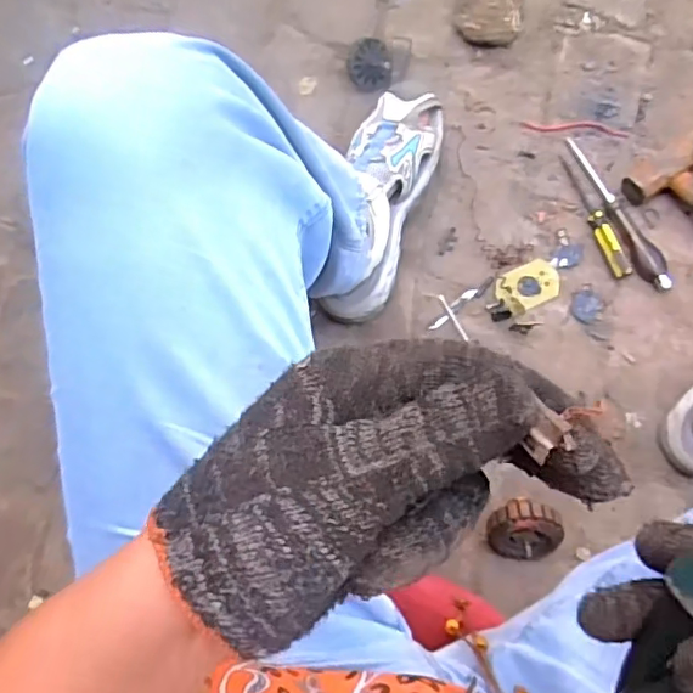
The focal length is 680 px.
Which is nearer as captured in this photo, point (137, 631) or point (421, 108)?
point (137, 631)

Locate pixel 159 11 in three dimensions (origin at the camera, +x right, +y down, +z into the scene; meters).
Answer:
(-0.230, -0.413, 0.837)

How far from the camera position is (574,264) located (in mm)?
789

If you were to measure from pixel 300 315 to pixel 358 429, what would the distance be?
0.19 metres

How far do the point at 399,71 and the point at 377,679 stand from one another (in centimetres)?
67.6

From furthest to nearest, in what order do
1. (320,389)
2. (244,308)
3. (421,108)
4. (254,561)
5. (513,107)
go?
(513,107)
(421,108)
(244,308)
(320,389)
(254,561)

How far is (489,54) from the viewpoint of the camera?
0.83 meters

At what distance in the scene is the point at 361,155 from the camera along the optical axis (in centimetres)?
72.7

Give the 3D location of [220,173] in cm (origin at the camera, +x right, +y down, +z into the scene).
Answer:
(-5.8, -8.0, 31.5)

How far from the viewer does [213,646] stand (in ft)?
0.69

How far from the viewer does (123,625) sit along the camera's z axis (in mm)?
194

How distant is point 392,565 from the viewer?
201mm

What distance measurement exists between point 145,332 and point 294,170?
0.12 meters

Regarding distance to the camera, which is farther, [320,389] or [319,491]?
[320,389]

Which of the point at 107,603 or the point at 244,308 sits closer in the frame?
the point at 107,603

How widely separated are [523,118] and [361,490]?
735 mm

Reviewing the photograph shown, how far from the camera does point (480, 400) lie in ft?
0.63

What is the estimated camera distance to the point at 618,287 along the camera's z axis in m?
0.80

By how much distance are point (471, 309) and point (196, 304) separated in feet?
1.71

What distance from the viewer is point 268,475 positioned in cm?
19.0

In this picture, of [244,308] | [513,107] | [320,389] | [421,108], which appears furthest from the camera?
[513,107]

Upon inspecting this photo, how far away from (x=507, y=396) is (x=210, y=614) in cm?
10.3

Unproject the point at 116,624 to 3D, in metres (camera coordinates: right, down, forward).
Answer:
(-0.066, 0.080, 0.195)
